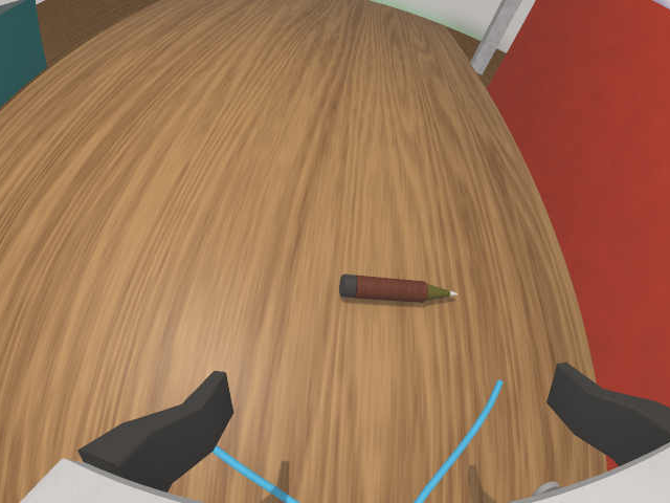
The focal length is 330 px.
i need the depth for pixel (18, 297)
Roughly is fine. Answer: Approx. 7 in.
Please tell me the depth of the marker located at (389, 289) as seen from the camera. Roughly is fine. Answer: Approx. 10 in.
Pixel (203, 132): more than 20 in from the lens or not? Yes or no? Answer: No.
